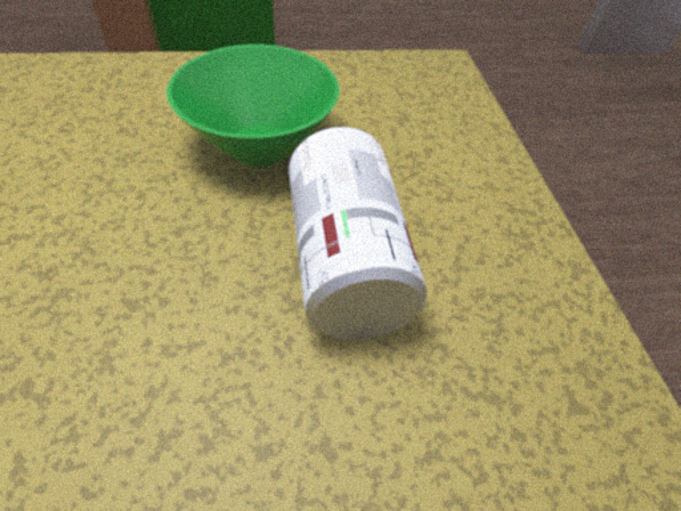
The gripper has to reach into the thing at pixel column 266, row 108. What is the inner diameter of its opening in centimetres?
12
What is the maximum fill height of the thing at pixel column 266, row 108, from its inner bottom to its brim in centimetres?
5
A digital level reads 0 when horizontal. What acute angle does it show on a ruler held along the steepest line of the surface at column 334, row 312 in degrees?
90
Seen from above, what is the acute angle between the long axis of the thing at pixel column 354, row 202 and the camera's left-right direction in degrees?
82
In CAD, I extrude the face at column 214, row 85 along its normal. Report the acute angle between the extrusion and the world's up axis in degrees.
56
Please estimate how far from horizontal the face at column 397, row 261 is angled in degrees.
24
